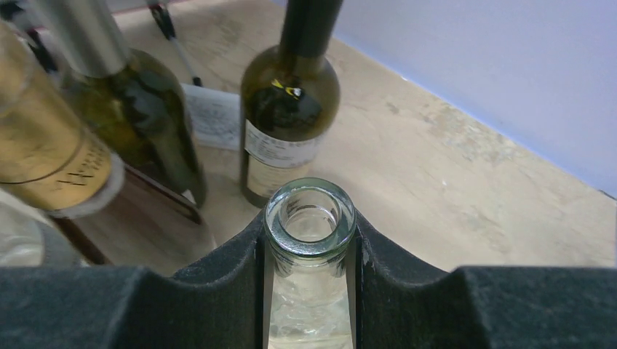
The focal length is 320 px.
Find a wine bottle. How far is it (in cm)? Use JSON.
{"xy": [289, 92], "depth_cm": 20.2}
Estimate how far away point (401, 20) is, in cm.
44.9
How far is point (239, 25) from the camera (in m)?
0.49
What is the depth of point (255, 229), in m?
0.11
